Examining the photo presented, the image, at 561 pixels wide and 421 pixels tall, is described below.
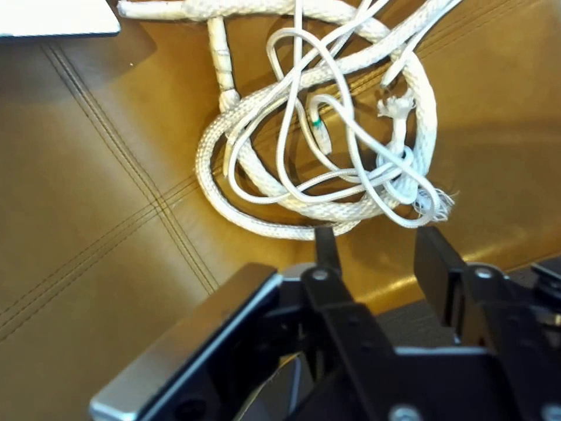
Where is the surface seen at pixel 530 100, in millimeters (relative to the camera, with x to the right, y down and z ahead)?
(217, -96, 361)

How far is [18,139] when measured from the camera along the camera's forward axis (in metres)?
0.328

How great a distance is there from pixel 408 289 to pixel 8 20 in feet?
1.279

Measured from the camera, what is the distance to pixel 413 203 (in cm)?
39.2

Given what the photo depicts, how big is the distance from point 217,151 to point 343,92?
0.434ft

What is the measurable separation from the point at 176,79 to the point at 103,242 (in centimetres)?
15.6

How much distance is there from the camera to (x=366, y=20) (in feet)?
1.145

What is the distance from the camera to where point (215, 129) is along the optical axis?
1.294ft

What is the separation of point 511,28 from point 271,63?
0.202 metres

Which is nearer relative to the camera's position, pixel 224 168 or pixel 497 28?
pixel 497 28

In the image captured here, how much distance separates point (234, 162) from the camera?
0.403 m

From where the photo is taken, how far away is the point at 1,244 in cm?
29.4

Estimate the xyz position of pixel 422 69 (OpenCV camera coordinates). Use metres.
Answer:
(0.120, -0.120, 0.357)

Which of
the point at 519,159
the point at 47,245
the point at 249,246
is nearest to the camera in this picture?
the point at 47,245

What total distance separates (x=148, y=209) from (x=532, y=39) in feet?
1.201

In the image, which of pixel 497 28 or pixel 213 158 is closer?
pixel 497 28

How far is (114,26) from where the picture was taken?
0.338 metres

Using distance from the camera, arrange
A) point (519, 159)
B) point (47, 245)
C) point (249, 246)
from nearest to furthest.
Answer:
1. point (47, 245)
2. point (519, 159)
3. point (249, 246)

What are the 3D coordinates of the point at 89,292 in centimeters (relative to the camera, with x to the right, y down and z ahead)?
(-14.5, 6.3, 33.6)

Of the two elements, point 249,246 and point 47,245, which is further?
point 249,246

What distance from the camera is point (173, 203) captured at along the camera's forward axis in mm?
420

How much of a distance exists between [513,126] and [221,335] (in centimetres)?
36.1

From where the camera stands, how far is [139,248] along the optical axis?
0.391 metres
